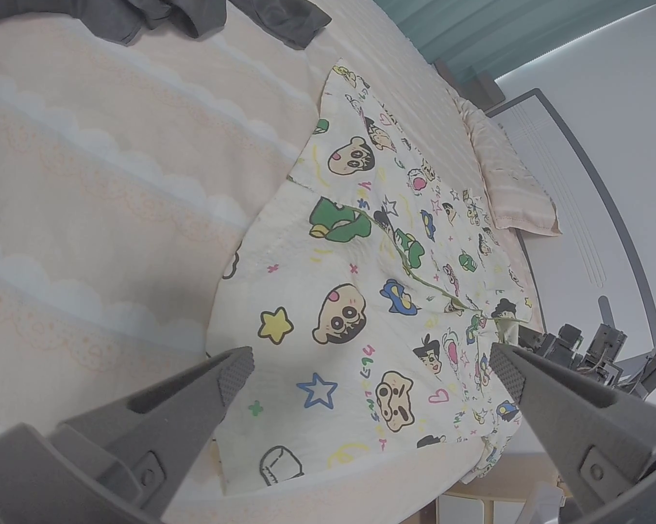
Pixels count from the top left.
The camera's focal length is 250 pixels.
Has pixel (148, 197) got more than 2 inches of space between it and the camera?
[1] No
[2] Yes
[2] Yes
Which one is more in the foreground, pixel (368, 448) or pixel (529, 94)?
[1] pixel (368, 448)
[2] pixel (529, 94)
[1] pixel (368, 448)
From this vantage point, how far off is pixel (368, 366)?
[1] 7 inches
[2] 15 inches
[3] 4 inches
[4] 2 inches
[1] 7 inches
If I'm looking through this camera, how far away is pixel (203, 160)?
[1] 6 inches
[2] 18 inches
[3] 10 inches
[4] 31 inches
[1] 6 inches
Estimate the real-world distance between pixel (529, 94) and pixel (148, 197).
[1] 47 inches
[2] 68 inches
[2] 68 inches
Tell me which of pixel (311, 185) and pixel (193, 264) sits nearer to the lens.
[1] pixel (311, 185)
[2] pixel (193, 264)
[2] pixel (193, 264)
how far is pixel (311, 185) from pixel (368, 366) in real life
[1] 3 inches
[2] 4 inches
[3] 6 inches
[3] 6 inches
